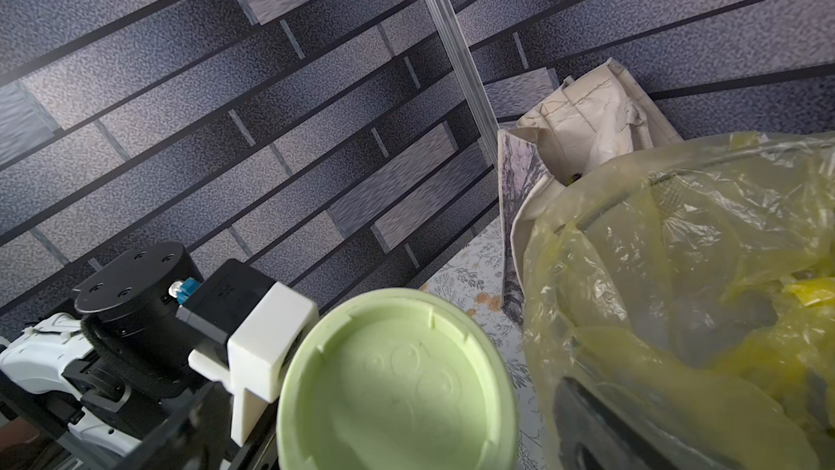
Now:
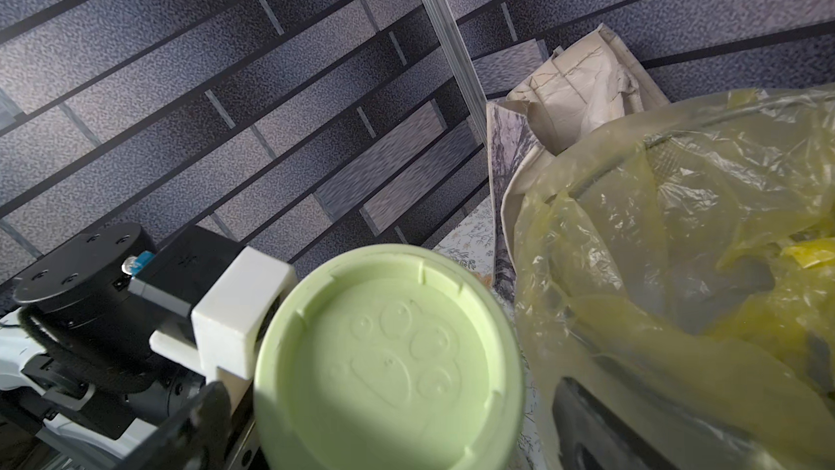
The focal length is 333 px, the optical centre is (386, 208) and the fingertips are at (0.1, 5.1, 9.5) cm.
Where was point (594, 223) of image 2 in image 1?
[600, 255]
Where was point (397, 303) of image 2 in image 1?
[407, 345]
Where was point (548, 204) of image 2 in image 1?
[556, 235]
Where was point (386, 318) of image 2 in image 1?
[396, 358]
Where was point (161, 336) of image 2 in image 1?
[198, 355]
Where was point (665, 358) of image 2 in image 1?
[663, 389]
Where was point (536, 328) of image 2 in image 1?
[543, 355]
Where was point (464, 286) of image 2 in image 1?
[469, 335]
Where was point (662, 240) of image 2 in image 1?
[667, 273]
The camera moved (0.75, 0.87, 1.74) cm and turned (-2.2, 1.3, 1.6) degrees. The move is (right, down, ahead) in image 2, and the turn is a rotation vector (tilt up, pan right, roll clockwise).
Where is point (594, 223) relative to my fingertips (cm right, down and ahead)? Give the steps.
Match in image 1: (600, 255)
Lens distortion: small, but non-square pixels can throw off triangulation
Depth by eye ~ 24.8 cm
Right of the camera = (x - centre x) * depth / focal length = (594 - 386) * 24.8 / 333 = 15.5 cm
Down from the camera = (y - centre y) * depth / focal length = (223 - 208) * 24.8 / 333 = 1.1 cm
From the fingertips = (right, down, depth) - fingertips = (15.5, 1.1, 24.8) - (0.1, 5.1, 9.5) = (15.4, -4.0, 15.3) cm
Between the fingers? no
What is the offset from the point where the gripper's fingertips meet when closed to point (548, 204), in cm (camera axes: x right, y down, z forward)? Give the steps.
Match in image 1: (556, 235)
Lens distortion: small, but non-square pixels can throw off triangulation
Depth by eye ~ 27.0 cm
Right of the camera = (x - centre x) * depth / focal length = (548 - 386) * 27.0 / 333 = 13.1 cm
Down from the camera = (y - centre y) * depth / focal length = (204 - 208) * 27.0 / 333 = -0.3 cm
From the fingertips = (right, down, depth) - fingertips = (13.1, -0.3, 27.0) - (0.1, 5.1, 9.5) = (13.0, -5.4, 17.5) cm
Between the fingers? no
